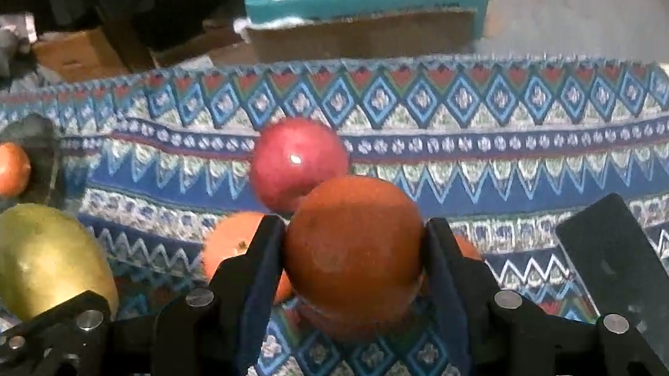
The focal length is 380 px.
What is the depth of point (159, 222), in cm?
27.4
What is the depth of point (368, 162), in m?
0.31
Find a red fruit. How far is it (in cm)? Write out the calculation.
Position in the image: (296, 152)
Endpoints: (253, 188), (332, 131)
Size in pixels = √((332 - 253)² + (188 - 131)²) = 97 px
Physical size ≈ 6.6 cm
Depth = focal length · physical size / size in pixels = 380 · 6.6 / 97 = 25.9 cm
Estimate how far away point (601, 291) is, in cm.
21.2
